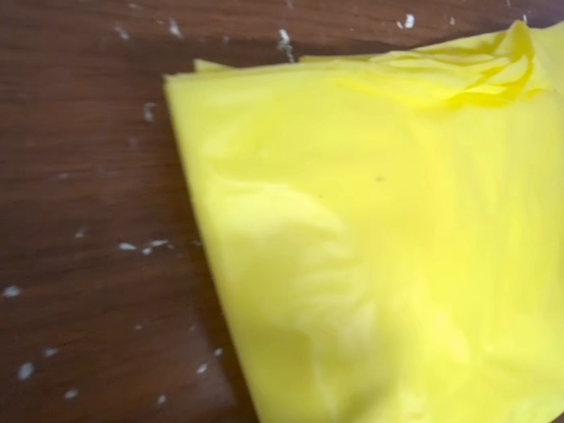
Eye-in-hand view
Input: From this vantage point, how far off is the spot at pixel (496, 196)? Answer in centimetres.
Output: 13.5 centimetres.
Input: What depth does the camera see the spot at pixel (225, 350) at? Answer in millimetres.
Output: 106 millimetres.
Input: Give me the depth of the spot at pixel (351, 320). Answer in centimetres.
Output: 10.2 centimetres.
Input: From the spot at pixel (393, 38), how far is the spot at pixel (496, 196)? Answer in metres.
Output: 0.072 metres.
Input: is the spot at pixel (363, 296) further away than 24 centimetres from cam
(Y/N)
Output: N.
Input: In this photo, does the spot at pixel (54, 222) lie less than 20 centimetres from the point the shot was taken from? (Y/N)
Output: Y.
